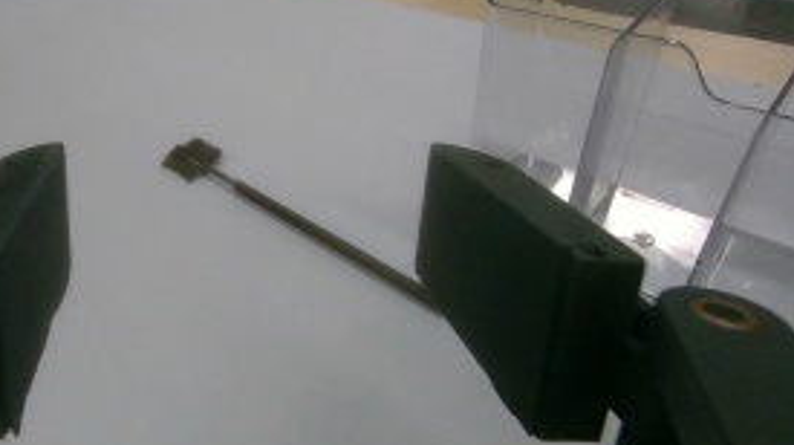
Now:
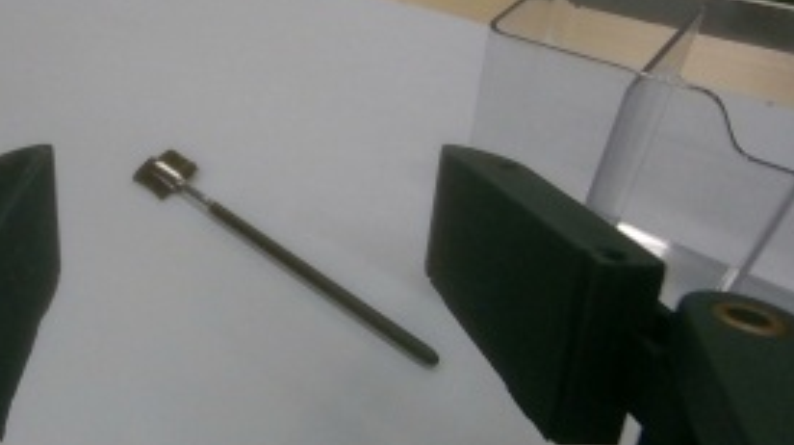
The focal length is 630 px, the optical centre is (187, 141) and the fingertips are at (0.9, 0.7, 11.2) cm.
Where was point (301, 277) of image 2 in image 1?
[325, 245]
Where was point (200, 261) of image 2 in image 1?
[227, 234]
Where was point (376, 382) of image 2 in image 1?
[397, 341]
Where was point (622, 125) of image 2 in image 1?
[606, 87]
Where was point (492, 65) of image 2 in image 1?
[489, 51]
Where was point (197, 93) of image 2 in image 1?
[219, 89]
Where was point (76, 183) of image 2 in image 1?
[105, 171]
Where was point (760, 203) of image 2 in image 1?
[734, 151]
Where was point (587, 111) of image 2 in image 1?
[576, 92]
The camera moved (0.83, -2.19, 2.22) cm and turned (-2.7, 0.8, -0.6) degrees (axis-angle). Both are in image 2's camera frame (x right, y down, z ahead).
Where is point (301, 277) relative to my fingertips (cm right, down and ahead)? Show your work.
In image 1: (325, 245)
Lens distortion: small
With the camera's turn undone = (325, 245) rotated by (2.7, -0.8, 0.6) degrees = (314, 216)
Shift in y = 216 - 277 = -61 px
Pixels from centre = 216 - 141 = 75 px
Depth = (focal length * move down - pixels from centre * move ahead) / shift = (630 * (-2.19) - 75 * 2.22) / (-61) = (-1379.7 - 166.5) / (-61) = -1546.2 / (-61) = 25.3 cm
Right of the camera = (x - centre x) * depth / focal length = (301 - 187) * 25.3 / 630 = 4.6 cm
Down from the camera = (y - centre y) * depth / focal length = (277 - 141) * 25.3 / 630 = 5.5 cm
From the fingertips = (right, down, depth) - fingertips = (4.6, 5.5, 25.3) - (0.9, 0.7, 11.2) = (3.7, 4.8, 14.1) cm
Would closing now pinch that exact spot? no
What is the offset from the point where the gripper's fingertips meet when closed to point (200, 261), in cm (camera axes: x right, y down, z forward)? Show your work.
In image 1: (227, 234)
Lens distortion: small
With the camera's turn undone = (227, 234) rotated by (2.7, -0.8, 0.6) degrees = (217, 204)
Shift in y = 204 - 261 = -57 px
Pixels from centre = 204 - 141 = 63 px
Depth = (focal length * move down - pixels from centre * move ahead) / shift = (630 * (-2.19) - 63 * 2.22) / (-57) = (-1379.7 - 139.86) / (-57) = -1519.56 / (-57) = 26.7 cm
Right of the camera = (x - centre x) * depth / focal length = (200 - 187) * 26.7 / 630 = 0.6 cm
Down from the camera = (y - centre y) * depth / focal length = (261 - 141) * 26.7 / 630 = 5.1 cm
From the fingertips = (right, down, depth) - fingertips = (0.6, 5.1, 26.7) - (0.9, 0.7, 11.2) = (-0.3, 4.4, 15.5) cm
Would closing now pinch that exact spot? no
